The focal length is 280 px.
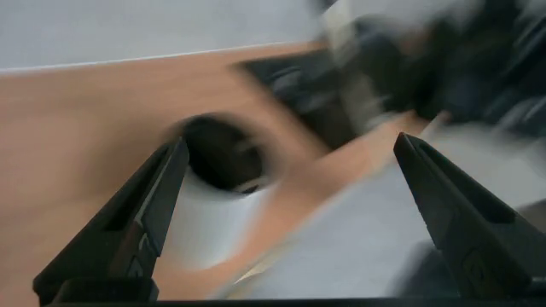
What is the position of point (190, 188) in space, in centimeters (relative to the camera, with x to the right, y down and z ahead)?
(-8.8, 3.4, 30.0)

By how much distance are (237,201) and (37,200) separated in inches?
12.96

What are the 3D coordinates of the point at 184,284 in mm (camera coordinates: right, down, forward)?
(-132, 192, 417)

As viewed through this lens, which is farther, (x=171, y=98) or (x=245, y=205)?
(x=171, y=98)

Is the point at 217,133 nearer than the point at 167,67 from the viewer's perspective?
Yes

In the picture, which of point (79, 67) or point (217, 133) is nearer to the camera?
point (217, 133)

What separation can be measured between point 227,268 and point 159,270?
10.7 centimetres

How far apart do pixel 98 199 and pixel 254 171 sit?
284mm

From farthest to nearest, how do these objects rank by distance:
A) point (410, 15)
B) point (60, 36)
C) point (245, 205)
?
point (410, 15)
point (60, 36)
point (245, 205)

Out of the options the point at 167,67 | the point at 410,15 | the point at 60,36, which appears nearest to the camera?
the point at 60,36

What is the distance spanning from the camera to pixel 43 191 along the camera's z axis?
428 millimetres

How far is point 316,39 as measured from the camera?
1312 mm

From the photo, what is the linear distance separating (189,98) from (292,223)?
0.41 m

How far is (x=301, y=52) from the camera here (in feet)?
3.88

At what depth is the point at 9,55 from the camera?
1.795 feet

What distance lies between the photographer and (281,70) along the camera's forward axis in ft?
3.29

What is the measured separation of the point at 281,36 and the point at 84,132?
0.83 meters

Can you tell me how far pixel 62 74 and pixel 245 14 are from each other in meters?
0.55

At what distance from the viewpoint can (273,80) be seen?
36.73 inches

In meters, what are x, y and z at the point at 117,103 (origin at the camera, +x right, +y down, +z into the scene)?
(-0.339, -0.118, 0.604)

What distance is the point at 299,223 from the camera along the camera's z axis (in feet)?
1.90

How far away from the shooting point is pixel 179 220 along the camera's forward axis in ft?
1.11

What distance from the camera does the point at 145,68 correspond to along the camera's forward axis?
0.72 meters
